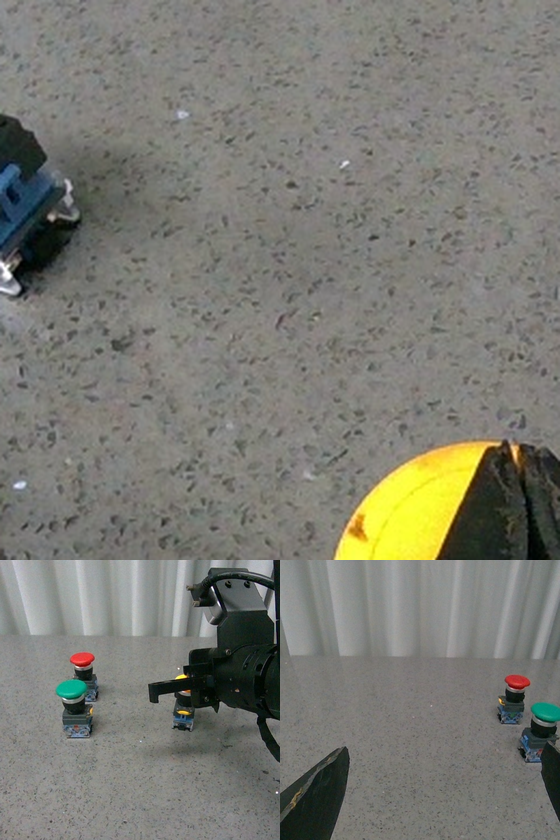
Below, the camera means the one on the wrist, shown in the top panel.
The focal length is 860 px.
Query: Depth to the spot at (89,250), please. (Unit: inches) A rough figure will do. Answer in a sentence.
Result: Looking through the camera, the spot at (89,250) is about 10 in away.
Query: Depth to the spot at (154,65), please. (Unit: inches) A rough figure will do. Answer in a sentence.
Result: Looking through the camera, the spot at (154,65) is about 11 in away.
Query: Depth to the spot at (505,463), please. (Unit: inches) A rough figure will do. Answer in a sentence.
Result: Looking through the camera, the spot at (505,463) is about 4 in away.
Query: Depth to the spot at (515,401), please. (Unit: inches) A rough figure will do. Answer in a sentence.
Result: Looking through the camera, the spot at (515,401) is about 8 in away.
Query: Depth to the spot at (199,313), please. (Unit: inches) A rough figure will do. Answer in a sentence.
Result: Looking through the camera, the spot at (199,313) is about 9 in away.
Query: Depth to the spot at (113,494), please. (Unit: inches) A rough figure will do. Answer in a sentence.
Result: Looking through the camera, the spot at (113,494) is about 8 in away.
